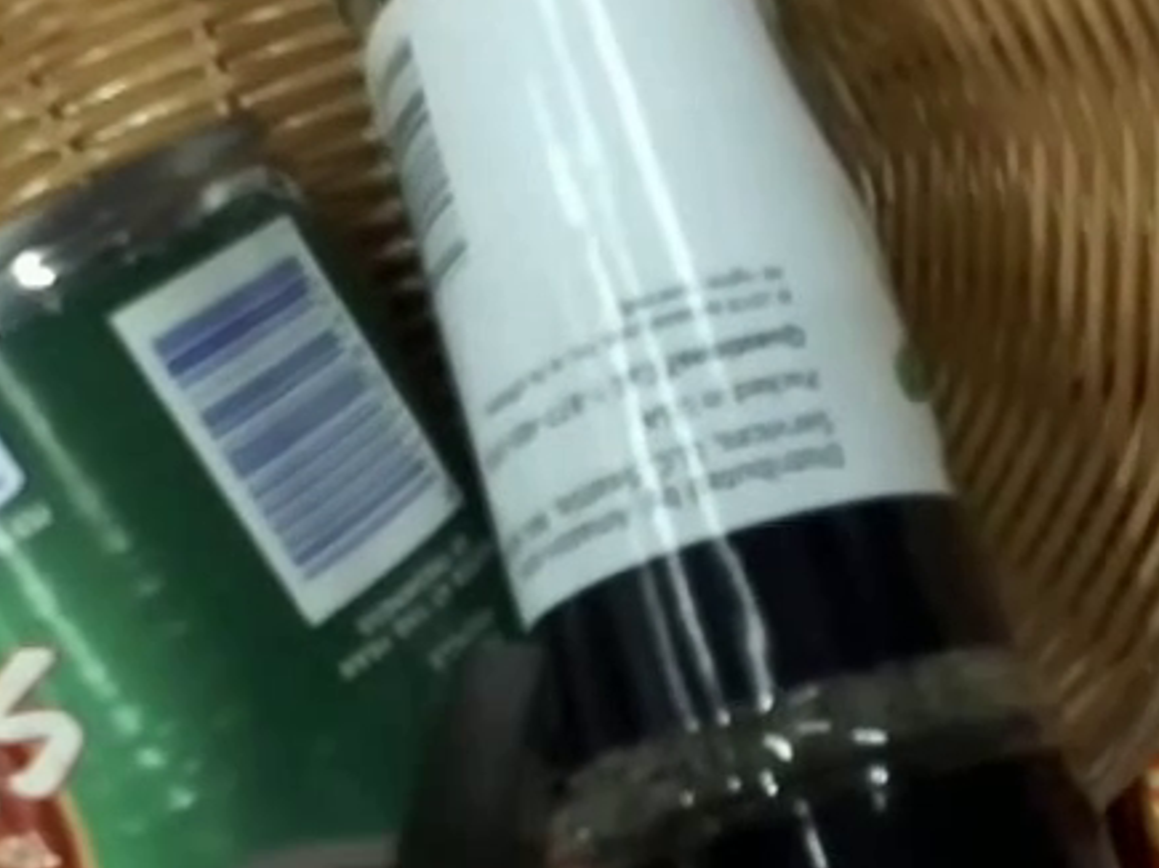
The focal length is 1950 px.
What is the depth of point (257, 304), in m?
0.19
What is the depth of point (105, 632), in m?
0.18
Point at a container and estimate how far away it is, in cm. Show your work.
Pixel: (821, 824)
Edge pixels: (474, 457), (914, 349)
Apparent size = √((914 - 474)² + (457 - 349)²) = 453 px
Actual size ≈ 4.2 cm
Distance from the camera = focal length × actual size / apparent size = 1950 × 4.2 / 453 = 18.1 cm
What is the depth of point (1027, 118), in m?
0.22
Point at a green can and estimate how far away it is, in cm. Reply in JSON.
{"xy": [99, 485], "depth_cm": 18.0}
